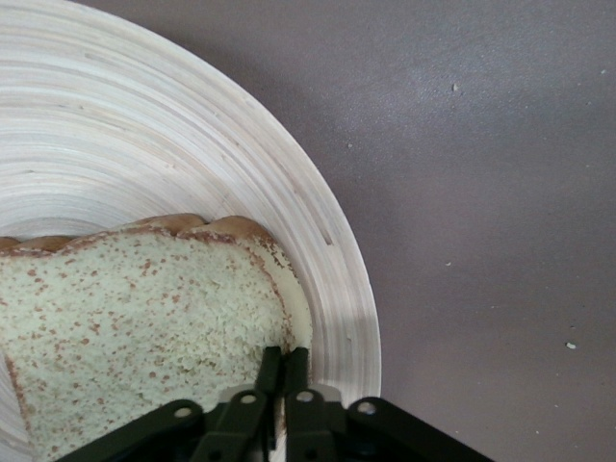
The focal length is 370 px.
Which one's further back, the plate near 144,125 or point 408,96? It would be point 408,96.
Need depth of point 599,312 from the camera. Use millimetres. Depth: 200 mm.
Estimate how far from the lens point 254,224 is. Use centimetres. 15.6 cm or so.
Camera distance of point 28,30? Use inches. About 5.4 in.
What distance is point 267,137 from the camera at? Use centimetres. That's 14.0 cm.
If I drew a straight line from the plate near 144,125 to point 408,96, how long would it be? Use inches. 4.7 in
